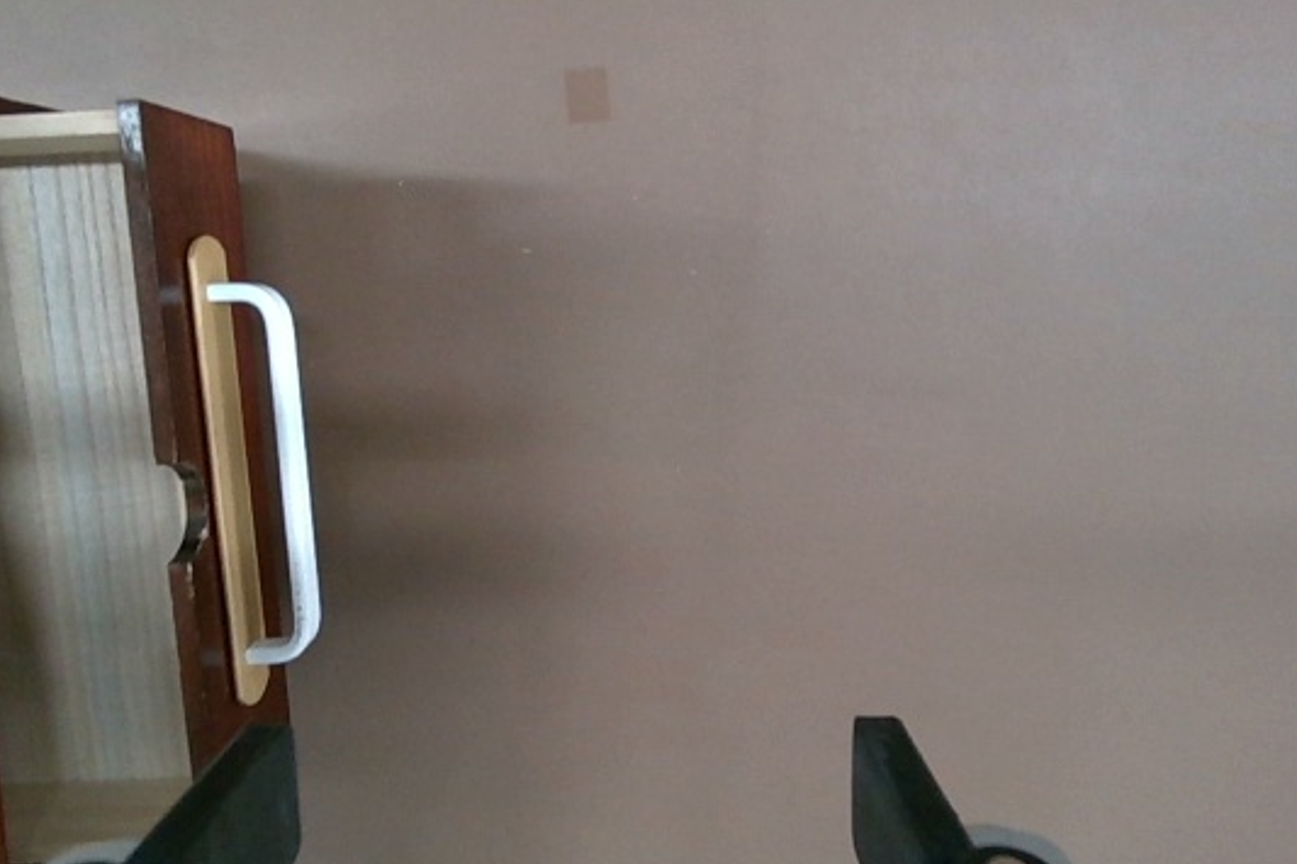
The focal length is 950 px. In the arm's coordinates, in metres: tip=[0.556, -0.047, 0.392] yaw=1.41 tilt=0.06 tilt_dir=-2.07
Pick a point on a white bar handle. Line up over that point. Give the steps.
White bar handle: pixel (266, 300)
Spot straight below the gripper: (648, 379)
Gap right in the picture ≈ -0.156 m
Gap up in the picture ≈ 0.056 m
Picture right, in the arm's axes = (cos(yaw), sin(yaw)) = (cos(1.41), sin(1.41)) = (0.160, 0.987)
Picture up, in the arm's axes = (-sin(yaw), cos(yaw)) = (-0.987, 0.160)
Move = gap right · picture right + gap up · picture up = -0.156 · (0.160, 0.987) + 0.056 · (-0.987, 0.160) = (-0.080, -0.145) m
Target = tip + move = (0.556, -0.047) + (-0.080, -0.145) = (0.476, -0.192) m
Distance to move = √((-0.080)² + (-0.145)²) = 0.166 m
Lined up before moving (within 0.02 m)? 0.166 ≥ 0.02, so no
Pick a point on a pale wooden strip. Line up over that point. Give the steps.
Pale wooden strip: pixel (37, 137)
Spot straight below the gripper: (648, 379)
Gap right in the picture ≈ -0.234 m
Gap up in the picture ≈ 0.122 m
Picture right, in the arm's axes = (cos(yaw), sin(yaw)) = (cos(1.41), sin(1.41)) = (0.160, 0.987)
Picture up, in the arm's axes = (-sin(yaw), cos(yaw)) = (-0.987, 0.160)
Move = gap right · picture right + gap up · picture up = -0.234 · (0.160, 0.987) + 0.122 · (-0.987, 0.160) = (-0.158, -0.211) m
Target = tip + move = (0.556, -0.047) + (-0.158, -0.211) = (0.398, -0.258) m
Distance to move = √((-0.158)² + (-0.211)²) = 0.264 m
Lined up before moving (within 0.02 m)? 0.264 ≥ 0.02, so no
